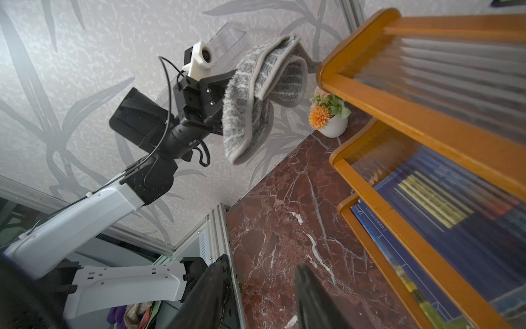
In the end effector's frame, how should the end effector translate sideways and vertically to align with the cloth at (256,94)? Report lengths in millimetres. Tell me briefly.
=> It's 2 millimetres left and 60 millimetres up.
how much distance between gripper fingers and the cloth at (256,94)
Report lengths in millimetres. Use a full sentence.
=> Right now, the cloth at (256,94) is 178 millimetres from the gripper tips.
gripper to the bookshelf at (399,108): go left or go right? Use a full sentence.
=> To bring the tool in line with the bookshelf at (399,108), nudge it right.
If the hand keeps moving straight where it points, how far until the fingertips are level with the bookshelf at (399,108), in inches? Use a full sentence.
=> The bookshelf at (399,108) lies ahead of the gripper tips, along the gripper axis, by 3.6 inches.
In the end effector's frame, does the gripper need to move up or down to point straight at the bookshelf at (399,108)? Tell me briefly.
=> Shift up.
